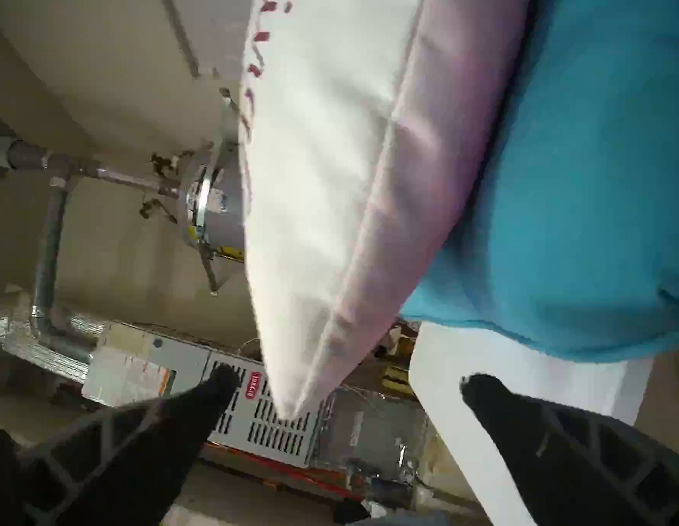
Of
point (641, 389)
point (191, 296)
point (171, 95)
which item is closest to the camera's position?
point (641, 389)

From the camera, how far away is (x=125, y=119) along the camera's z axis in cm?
223.8

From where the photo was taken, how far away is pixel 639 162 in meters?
0.10

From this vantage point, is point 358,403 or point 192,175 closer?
point 358,403

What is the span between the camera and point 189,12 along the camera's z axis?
56.43 inches

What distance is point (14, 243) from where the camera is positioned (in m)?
2.08

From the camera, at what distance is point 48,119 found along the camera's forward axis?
6.988 feet

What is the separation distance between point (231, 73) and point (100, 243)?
1.48 m

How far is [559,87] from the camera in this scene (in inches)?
5.06

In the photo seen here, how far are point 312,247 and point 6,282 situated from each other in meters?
2.80

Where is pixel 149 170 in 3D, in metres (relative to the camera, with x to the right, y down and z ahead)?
(-1.321, -0.655, 2.568)

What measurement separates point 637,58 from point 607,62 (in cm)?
1.0

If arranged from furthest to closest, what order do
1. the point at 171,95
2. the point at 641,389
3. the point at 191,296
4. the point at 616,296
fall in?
the point at 191,296 > the point at 171,95 > the point at 641,389 > the point at 616,296

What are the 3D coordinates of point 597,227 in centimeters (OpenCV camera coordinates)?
(8.8, -1.3, 11.9)

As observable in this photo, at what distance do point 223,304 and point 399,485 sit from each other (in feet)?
4.80

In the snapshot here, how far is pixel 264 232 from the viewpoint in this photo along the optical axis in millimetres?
180

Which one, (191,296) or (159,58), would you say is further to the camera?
(191,296)

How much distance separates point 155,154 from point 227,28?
3.704 feet

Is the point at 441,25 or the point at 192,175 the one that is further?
the point at 192,175

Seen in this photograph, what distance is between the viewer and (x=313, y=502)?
5.857 feet

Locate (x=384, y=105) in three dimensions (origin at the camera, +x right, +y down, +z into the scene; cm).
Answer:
(1.7, -6.0, 14.3)

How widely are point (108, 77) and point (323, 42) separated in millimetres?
2304

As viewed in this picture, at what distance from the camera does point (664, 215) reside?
10.0 centimetres
